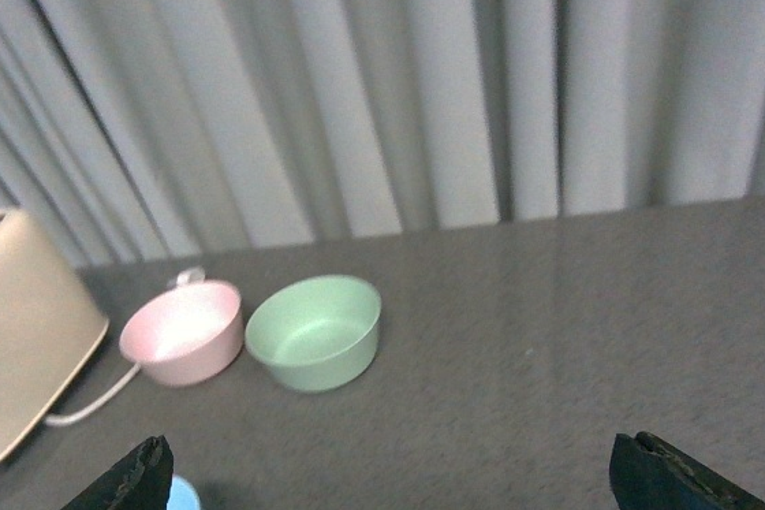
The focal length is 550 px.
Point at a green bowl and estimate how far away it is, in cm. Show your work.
Position in the image: (313, 332)
Edges: (246, 333), (377, 333)
Apparent size = 377 − 246 = 131 px
Actual size ≈ 11.5 cm
Distance = focal length × actual size ÷ apparent size = 550 × 11.5 ÷ 131 = 48.3 cm
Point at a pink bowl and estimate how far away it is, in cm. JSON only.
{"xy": [183, 335], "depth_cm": 55.2}
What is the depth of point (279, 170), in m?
0.609
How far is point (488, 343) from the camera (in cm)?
45.2
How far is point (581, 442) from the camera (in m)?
0.357
